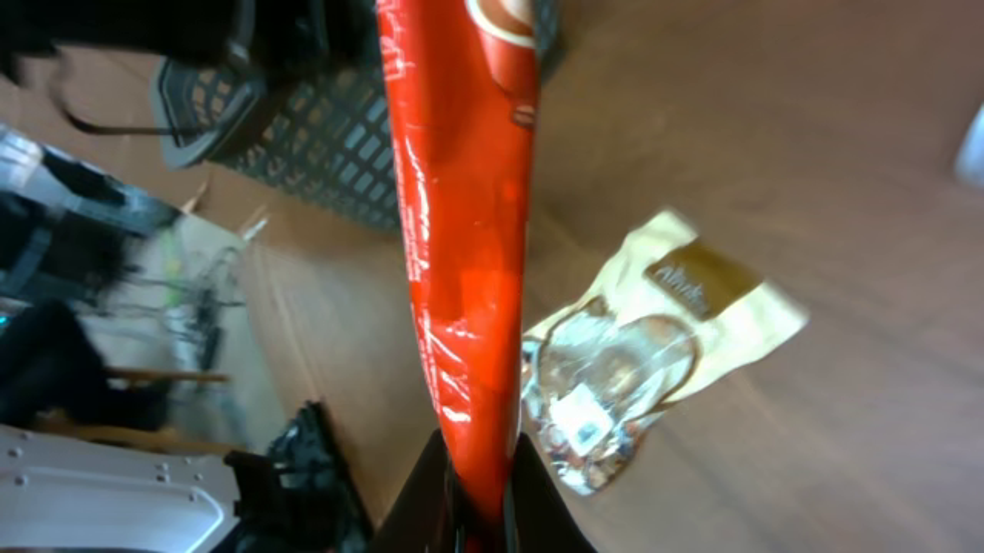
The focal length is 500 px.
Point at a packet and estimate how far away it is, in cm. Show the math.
Pixel: (678, 317)
Opposite edges: (534, 425), (738, 262)
Apparent size = sqrt((738 - 534)^2 + (425 - 262)^2) = 261 px
True size ≈ 22.1 cm
Depth = focal length * true size / apparent size = 500 * 22.1 / 261 = 42.3 cm
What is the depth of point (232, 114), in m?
0.408
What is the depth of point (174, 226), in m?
3.395
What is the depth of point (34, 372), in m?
1.662
